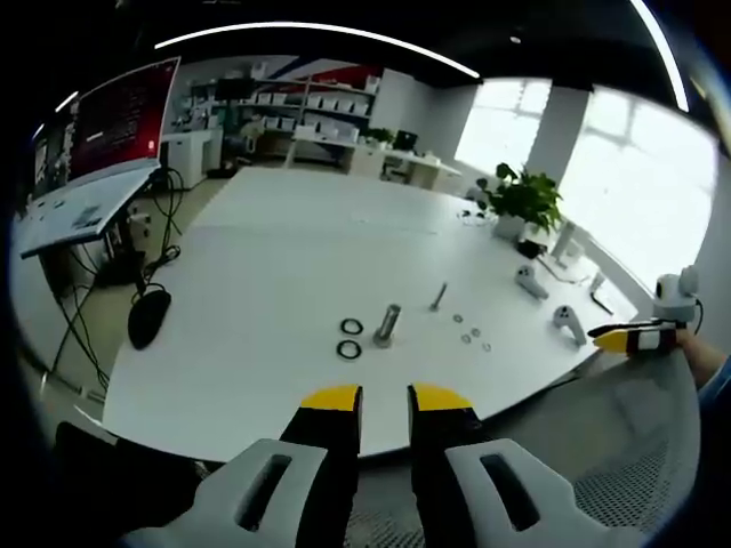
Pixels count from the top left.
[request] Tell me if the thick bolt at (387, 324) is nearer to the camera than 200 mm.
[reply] no
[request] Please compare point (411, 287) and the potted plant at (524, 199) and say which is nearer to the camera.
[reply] Point (411, 287), it seems.
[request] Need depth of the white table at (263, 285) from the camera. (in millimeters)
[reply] Roughly 391 mm from the viewpoint.
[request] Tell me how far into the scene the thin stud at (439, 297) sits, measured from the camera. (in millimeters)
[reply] Roughly 451 mm from the viewpoint.
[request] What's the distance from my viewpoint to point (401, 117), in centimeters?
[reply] The depth is 508 cm.
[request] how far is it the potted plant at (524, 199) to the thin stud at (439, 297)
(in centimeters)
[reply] roughly 78 cm
